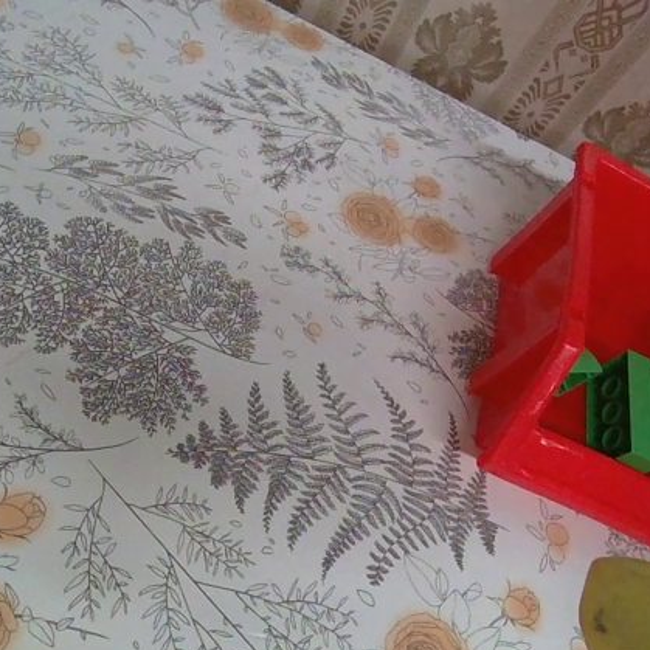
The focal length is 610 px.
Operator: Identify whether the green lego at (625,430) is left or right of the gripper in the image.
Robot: Right
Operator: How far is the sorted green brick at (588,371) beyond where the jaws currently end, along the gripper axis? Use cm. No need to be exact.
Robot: 21 centimetres
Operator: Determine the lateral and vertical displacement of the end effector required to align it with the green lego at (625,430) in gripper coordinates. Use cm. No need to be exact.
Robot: Right: 18 centimetres, down: 9 centimetres
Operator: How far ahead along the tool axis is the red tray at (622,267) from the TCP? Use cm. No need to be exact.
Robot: 28 centimetres
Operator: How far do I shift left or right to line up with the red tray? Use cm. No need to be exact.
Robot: Right: 21 centimetres
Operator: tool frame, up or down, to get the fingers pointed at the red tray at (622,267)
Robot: Down
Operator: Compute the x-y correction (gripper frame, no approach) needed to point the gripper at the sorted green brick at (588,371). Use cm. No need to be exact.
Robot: Right: 16 centimetres, down: 6 centimetres
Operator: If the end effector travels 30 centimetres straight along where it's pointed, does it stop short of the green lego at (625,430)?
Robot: No
